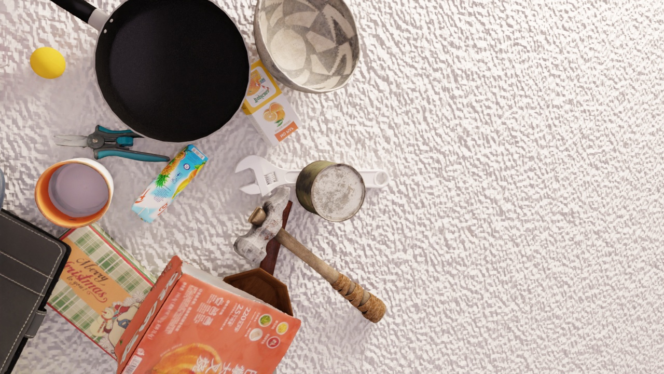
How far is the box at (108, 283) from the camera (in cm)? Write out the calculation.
Edge pixels: (60, 236), (141, 301)
Actual size ~ 14.6 cm
Size in pixels = sqrt((141 - 60)**2 + (301 - 236)**2) = 104 px
Focal length ~ 480 px
Distance = focal length * actual size / size in pixels = 480 * 14.6 / 104 = 67.4 cm
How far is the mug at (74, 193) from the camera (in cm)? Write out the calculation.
Edge pixels: (34, 191), (113, 191)
Actual size ~ 10.2 cm
Size in pixels = 113 - 34 = 79 px
Distance = focal length * actual size / size in pixels = 480 * 10.2 / 79 = 62.0 cm
